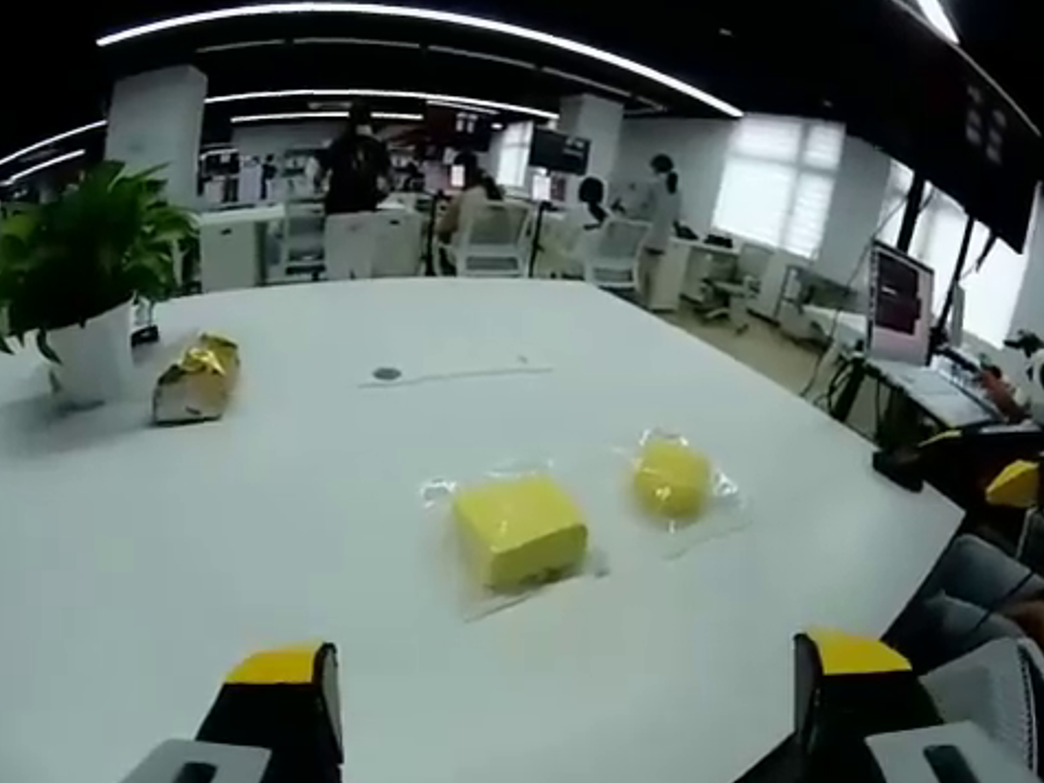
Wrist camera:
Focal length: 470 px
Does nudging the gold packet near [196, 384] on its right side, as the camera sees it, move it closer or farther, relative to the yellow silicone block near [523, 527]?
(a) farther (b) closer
(a)
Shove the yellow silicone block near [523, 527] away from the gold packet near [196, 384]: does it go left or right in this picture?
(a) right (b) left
(a)
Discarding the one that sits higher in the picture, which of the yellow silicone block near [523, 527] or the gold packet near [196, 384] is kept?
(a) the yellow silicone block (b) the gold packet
(a)
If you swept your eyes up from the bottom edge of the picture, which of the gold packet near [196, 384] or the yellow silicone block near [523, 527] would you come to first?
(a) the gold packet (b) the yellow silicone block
(b)
